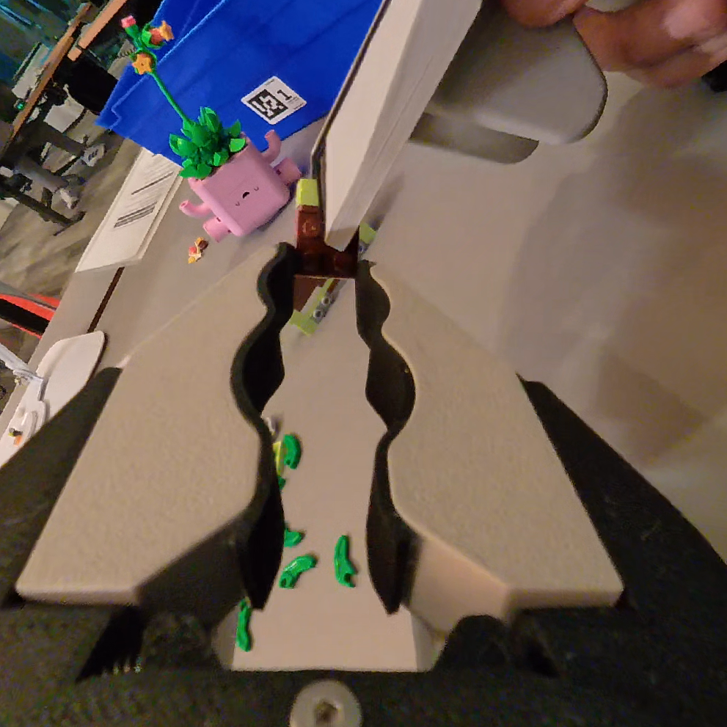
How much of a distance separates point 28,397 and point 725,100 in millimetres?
596

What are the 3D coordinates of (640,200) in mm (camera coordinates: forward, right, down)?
(203, 94, -57)

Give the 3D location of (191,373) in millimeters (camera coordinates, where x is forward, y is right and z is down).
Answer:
(94, -28, 1)

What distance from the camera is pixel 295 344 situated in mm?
309

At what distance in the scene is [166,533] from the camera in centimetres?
7.1

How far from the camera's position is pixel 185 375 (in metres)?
0.093

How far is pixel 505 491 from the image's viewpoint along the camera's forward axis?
0.256ft

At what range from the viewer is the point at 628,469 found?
8.2 cm

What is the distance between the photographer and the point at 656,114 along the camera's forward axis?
0.213 meters

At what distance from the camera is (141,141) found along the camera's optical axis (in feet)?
1.513

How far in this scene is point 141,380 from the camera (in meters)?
0.092

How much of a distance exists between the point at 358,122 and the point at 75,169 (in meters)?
5.325

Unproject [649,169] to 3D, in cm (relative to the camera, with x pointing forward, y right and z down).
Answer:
(20.5, 9.9, -6.9)

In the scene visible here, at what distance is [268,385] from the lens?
9.8 cm
